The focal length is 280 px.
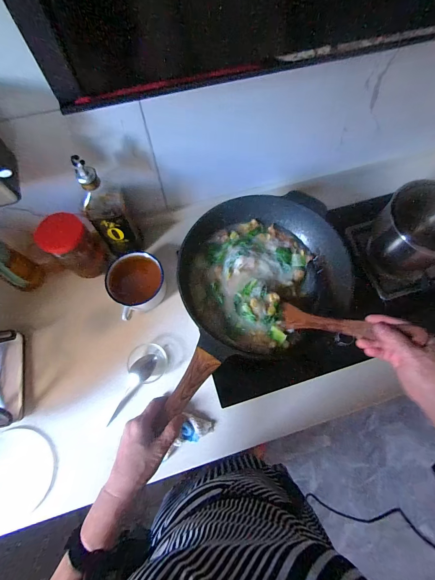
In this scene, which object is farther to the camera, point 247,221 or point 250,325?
point 247,221

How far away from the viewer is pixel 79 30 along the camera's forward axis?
1.067 feet

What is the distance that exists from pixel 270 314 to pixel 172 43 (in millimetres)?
460

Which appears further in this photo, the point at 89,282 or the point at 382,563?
the point at 89,282

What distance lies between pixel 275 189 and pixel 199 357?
2.004 feet

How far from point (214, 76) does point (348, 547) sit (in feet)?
2.666

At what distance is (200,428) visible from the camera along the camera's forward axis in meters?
0.602

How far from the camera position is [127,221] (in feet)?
2.112

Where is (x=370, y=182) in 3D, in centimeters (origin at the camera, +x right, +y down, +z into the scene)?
(49.3, -34.6, 88.9)

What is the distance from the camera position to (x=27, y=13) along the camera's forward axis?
0.285 meters

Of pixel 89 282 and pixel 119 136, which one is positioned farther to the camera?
pixel 89 282

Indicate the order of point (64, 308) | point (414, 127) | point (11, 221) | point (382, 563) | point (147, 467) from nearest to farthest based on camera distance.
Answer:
point (147, 467), point (382, 563), point (11, 221), point (64, 308), point (414, 127)

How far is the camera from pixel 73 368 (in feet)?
2.192

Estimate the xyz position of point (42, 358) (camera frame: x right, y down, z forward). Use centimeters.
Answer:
(-41.5, 16.2, 65.3)

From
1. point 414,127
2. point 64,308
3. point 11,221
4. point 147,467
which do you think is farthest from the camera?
point 414,127

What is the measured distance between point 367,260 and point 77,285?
746 millimetres

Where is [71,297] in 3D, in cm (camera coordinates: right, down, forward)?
(-36.1, 1.9, 68.0)

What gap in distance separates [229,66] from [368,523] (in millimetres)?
791

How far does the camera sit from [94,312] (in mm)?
691

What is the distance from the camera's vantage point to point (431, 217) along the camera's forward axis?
612 mm

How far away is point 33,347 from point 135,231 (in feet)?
1.199

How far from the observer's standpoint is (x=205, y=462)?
0.585 m

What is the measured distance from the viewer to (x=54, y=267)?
65.5 cm
